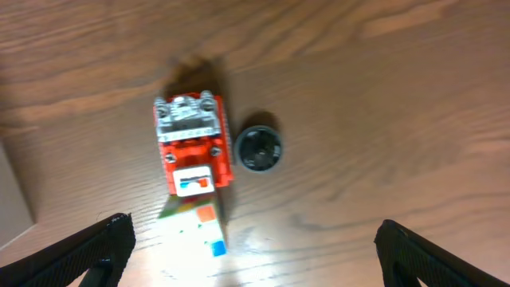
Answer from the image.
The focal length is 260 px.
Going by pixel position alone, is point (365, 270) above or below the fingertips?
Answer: Below.
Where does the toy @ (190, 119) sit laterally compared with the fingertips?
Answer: 57 mm left.
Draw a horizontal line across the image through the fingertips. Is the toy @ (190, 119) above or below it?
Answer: Above.
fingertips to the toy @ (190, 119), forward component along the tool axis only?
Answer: Roughly 147 mm.
